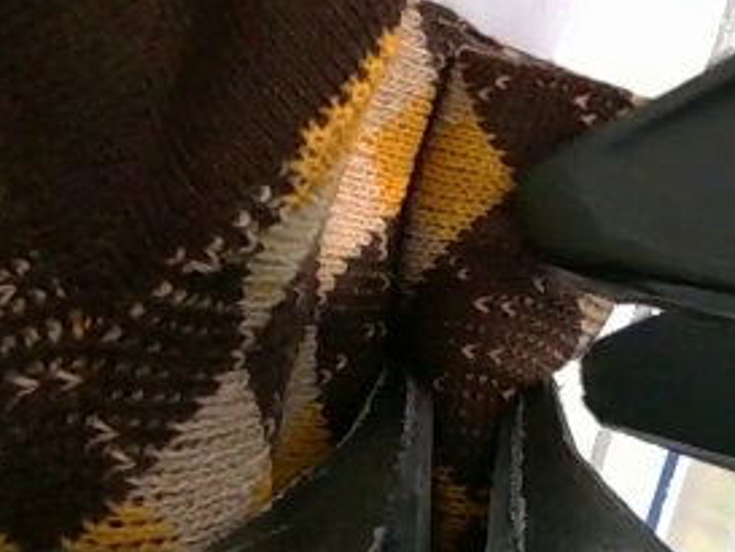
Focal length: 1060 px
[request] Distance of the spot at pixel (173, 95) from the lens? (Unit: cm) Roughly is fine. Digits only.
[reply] 9
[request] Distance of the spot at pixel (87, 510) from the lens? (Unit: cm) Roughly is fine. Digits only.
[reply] 9
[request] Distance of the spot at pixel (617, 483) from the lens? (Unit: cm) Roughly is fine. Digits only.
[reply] 30
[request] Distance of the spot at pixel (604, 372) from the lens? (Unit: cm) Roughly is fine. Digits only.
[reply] 16
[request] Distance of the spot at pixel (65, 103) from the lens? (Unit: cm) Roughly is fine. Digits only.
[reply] 8
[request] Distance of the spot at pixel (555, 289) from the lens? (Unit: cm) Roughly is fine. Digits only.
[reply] 13
